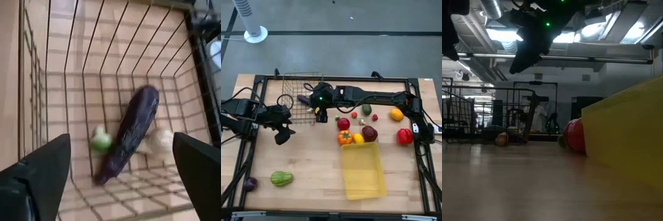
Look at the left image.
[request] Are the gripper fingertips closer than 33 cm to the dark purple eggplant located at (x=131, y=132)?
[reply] yes
